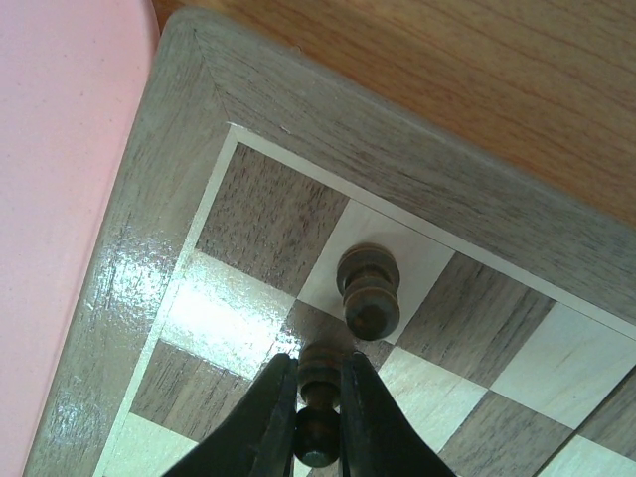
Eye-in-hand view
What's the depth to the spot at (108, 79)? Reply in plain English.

The spot at (108, 79) appears at a camera distance of 11.1 centimeters.

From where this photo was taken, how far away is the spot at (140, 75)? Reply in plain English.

Along the camera's viewing axis, the spot at (140, 75) is 10.9 centimeters out.

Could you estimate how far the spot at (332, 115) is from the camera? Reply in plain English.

In this image, the depth of the spot at (332, 115) is roughly 8.9 centimeters.

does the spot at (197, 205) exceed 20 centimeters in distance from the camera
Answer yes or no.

no

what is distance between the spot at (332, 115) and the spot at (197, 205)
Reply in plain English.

The 3D distance between the spot at (332, 115) and the spot at (197, 205) comes to 4.0 centimeters.

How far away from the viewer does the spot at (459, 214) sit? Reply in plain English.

From where the picture was taken, the spot at (459, 214) is about 9.3 centimeters away.

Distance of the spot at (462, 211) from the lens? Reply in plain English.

In camera coordinates, the spot at (462, 211) has a depth of 9.3 centimeters.

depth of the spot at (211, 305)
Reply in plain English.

The spot at (211, 305) is at a depth of 10.7 centimeters.

